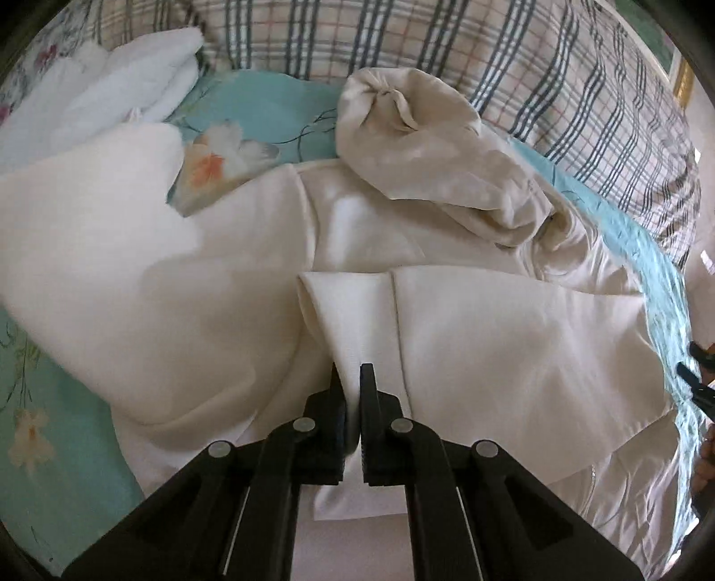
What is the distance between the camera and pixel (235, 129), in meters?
around 0.218 meters

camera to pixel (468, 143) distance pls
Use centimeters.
around 16.6 centimeters

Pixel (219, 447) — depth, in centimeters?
around 6.6 centimeters

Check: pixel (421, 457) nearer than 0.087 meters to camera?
yes

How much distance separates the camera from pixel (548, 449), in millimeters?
around 130 millimeters

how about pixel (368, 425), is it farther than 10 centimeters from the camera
no

